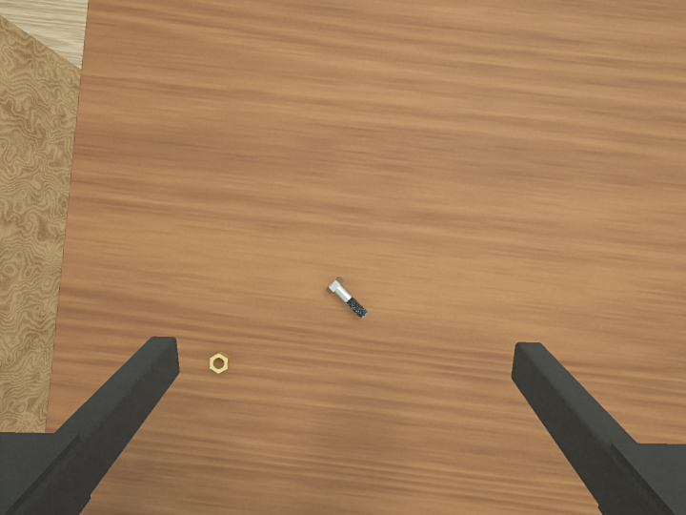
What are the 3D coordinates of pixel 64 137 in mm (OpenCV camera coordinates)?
(-477, -205, 714)

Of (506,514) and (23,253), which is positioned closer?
(506,514)

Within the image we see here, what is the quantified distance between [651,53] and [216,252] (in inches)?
10.33

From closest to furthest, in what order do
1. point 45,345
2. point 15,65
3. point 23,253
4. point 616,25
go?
point 616,25 < point 15,65 < point 23,253 < point 45,345

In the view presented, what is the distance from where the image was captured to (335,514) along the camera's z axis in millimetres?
235

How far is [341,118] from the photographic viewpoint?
0.758ft

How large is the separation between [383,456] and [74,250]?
0.209 meters

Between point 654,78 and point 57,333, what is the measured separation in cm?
36.0

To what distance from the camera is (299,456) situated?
235 mm

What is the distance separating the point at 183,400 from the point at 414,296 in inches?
5.62

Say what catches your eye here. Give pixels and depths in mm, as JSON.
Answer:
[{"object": "nut", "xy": [214, 364], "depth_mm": 232}, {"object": "bolt", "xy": [346, 297], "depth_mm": 225}]

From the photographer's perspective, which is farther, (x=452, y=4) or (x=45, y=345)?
(x=45, y=345)

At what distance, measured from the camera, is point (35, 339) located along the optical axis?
701 mm

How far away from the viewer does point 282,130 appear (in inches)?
9.12

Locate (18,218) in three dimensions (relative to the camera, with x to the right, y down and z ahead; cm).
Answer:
(-49.5, -5.9, 63.6)

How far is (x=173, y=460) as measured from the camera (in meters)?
0.236

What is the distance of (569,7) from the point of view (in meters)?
0.228

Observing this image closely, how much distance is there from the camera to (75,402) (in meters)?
0.236
